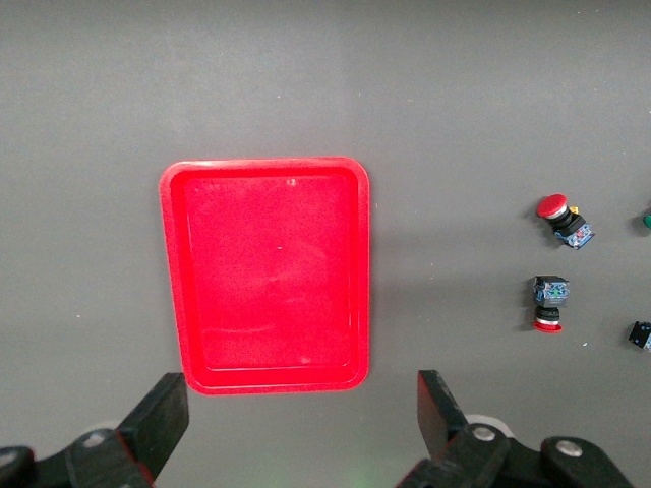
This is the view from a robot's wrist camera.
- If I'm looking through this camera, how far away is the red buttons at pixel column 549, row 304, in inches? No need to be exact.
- around 22 inches
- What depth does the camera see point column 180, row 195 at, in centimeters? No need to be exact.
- around 51 centimeters
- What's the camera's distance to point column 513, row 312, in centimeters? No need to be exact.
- around 58 centimeters
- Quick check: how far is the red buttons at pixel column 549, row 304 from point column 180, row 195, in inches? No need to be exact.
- around 21 inches
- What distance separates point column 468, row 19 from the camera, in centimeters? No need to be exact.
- around 49 centimeters
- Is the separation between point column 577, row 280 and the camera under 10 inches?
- no
